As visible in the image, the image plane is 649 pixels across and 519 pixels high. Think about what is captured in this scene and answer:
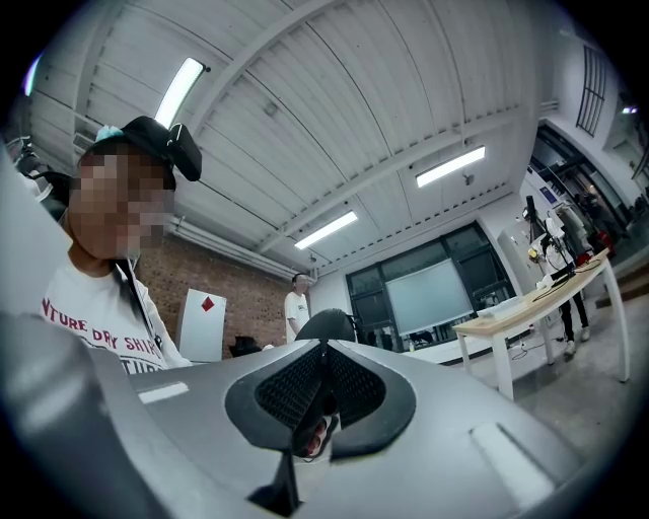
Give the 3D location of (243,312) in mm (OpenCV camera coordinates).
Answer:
(-1653, 1005, 2846)

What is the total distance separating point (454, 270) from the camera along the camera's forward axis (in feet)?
9.114

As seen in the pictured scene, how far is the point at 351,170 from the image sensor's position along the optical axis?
6.474ft

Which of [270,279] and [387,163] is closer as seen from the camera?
[387,163]

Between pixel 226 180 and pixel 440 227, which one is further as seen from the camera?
pixel 440 227

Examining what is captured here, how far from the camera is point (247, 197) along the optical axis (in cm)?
214.4

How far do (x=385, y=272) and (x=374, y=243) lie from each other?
796 mm

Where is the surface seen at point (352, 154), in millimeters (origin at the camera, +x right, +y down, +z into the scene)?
(366, -1449, 1764)

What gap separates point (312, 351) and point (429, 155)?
2.787m

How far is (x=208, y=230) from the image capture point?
259.5cm

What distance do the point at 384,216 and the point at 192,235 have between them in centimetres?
361.7

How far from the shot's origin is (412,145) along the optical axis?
5.316 ft

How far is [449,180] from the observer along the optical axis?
209.3 cm

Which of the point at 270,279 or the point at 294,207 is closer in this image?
the point at 294,207

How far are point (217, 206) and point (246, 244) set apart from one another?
1.129m

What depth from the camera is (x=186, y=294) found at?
6.785 ft

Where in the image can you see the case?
(325, 322)

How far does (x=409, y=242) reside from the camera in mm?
3375
